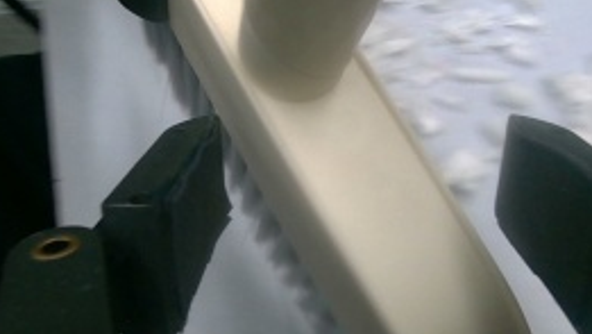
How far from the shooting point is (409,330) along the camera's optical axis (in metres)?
0.095

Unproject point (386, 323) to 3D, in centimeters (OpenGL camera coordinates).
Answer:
(1.8, -3.0, -9.6)

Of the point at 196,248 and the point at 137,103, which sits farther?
the point at 137,103

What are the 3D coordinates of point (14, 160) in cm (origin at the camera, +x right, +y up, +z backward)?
(-15.9, 0.4, -28.7)

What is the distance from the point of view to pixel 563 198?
8.1cm

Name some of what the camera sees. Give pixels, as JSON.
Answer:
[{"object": "bristles", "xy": [293, 266]}]

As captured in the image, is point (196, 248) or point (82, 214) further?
point (82, 214)

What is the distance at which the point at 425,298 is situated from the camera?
9.7 centimetres

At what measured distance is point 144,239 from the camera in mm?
72

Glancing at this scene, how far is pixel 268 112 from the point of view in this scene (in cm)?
11.1

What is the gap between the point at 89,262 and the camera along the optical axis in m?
0.065

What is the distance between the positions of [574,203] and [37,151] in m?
0.292

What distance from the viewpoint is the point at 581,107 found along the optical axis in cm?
25.4

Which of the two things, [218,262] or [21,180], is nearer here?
[218,262]

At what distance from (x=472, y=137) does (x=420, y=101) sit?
0.032m

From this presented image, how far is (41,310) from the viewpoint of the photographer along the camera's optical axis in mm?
59

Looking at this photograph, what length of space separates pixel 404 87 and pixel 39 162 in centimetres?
20.9
